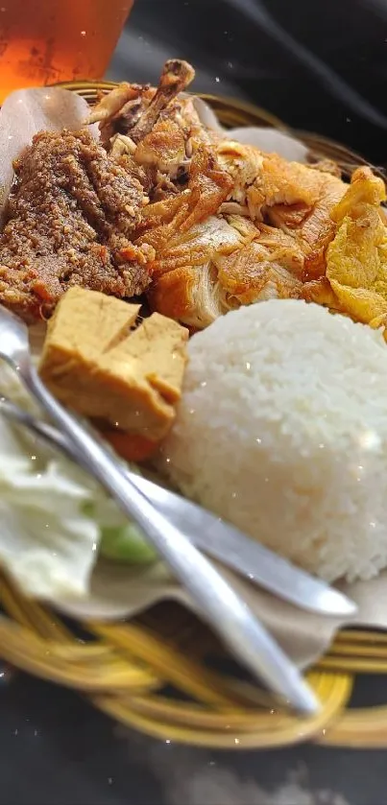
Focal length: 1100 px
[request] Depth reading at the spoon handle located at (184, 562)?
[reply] 0.310 m
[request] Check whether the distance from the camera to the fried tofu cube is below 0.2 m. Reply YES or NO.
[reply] NO
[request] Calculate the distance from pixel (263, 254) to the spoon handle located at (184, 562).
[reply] 0.175 m
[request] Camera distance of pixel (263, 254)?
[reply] 0.447 m
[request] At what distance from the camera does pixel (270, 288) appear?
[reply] 0.441 m
